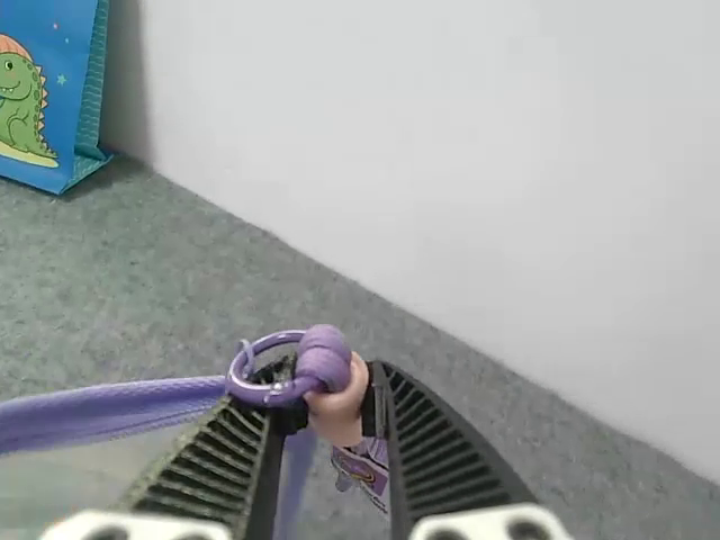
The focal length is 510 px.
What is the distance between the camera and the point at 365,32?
410 mm

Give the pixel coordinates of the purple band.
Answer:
[100, 411]

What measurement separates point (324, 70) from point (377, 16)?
0.066m

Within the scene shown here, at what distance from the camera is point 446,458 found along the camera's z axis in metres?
0.090

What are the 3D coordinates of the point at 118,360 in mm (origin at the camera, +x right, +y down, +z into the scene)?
(-189, 67, 382)

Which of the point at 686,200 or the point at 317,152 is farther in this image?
the point at 317,152

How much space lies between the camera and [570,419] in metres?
0.446

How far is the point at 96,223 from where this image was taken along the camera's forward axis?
0.489 metres

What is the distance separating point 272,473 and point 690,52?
36.4 cm

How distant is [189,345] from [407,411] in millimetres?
341

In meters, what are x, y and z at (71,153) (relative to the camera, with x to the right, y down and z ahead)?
(-0.294, -0.115, 0.499)

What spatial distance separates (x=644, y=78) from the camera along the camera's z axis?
13.43 inches

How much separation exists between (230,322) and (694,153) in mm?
375

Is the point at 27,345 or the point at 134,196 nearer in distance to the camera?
the point at 27,345

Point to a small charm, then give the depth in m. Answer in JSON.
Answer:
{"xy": [327, 383], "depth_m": 0.116}

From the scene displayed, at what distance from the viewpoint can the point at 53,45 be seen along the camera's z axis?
0.462 metres

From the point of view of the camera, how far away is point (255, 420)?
0.344 feet

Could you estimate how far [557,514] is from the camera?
0.373 metres

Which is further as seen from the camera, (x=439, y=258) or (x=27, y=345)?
(x=439, y=258)
